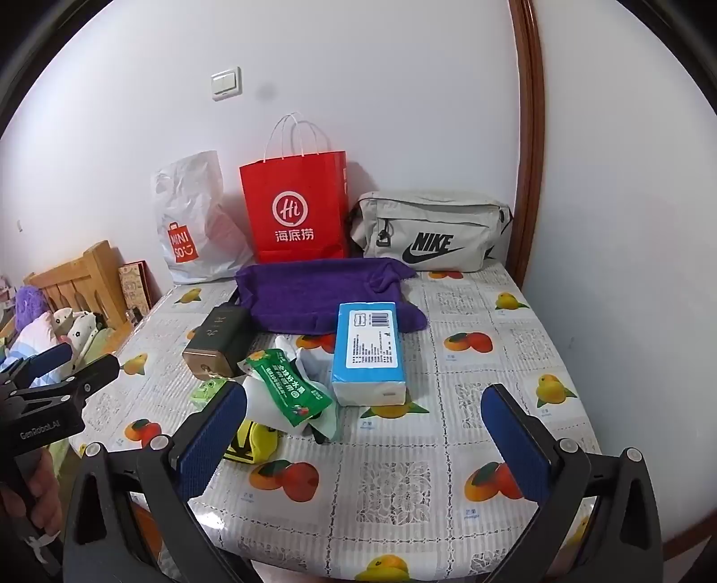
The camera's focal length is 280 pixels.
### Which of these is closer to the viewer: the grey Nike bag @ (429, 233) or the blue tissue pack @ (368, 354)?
The blue tissue pack.

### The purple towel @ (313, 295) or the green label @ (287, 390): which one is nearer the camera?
The green label.

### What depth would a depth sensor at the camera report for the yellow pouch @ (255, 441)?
Approximately 27.4 cm.

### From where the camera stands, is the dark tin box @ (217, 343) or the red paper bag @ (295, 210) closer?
The dark tin box.

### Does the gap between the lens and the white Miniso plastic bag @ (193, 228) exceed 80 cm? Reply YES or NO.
NO.

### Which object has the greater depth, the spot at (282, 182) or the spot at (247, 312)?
The spot at (282, 182).

